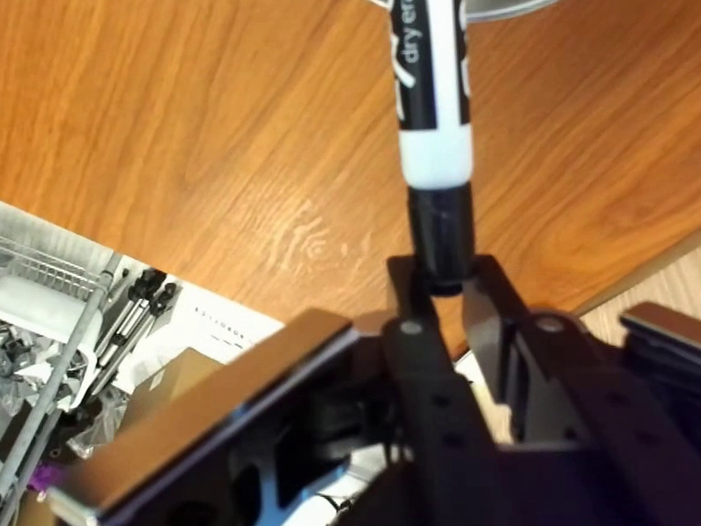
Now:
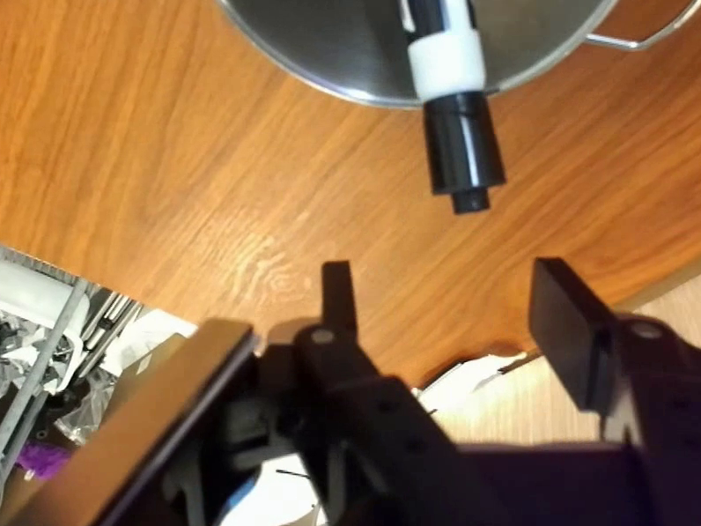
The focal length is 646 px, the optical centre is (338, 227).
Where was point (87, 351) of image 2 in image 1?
[100, 367]
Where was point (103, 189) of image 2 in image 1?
[144, 156]
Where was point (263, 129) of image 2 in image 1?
[306, 84]
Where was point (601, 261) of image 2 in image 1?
[638, 212]
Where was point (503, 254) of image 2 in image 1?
[540, 209]
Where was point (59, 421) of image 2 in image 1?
[72, 440]
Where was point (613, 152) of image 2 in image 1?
[651, 94]
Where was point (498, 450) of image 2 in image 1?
on the gripper
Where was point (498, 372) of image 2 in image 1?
hidden
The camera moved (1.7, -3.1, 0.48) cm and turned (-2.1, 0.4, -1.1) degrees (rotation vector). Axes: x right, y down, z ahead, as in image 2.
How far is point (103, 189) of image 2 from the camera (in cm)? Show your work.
Match in image 1: (144, 156)
Lens distortion: small
With the camera's turn undone = (144, 156) rotated by (2.1, -0.4, 1.1) degrees = (140, 128)
Disparity in y = 128 − 189 = -61 px
Pixels from centre = 128 − 227 = -99 px
Depth = (focal length × move down − pixels from centre × move ahead) / disparity = (646 × (-3.1) − (-99) × 0.48) / (-61) = (-2002.6 − (-47.52)) / (-61) = -1955.08 / (-61) = 32.1 cm
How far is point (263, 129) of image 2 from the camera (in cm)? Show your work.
Match in image 1: (306, 84)
Lens distortion: small
With the camera's turn undone = (306, 84) rotated by (2.1, -0.4, 1.1) degrees = (304, 58)
Disparity in y = 58 − 129 = -71 px
Pixels from centre = 58 − 227 = -169 px
Depth = (focal length × move down − pixels from centre × move ahead) / disparity = (646 × (-3.1) − (-169) × 0.48) / (-71) = (-2002.6 − (-81.12)) / (-71) = -1921.48 / (-71) = 27.1 cm
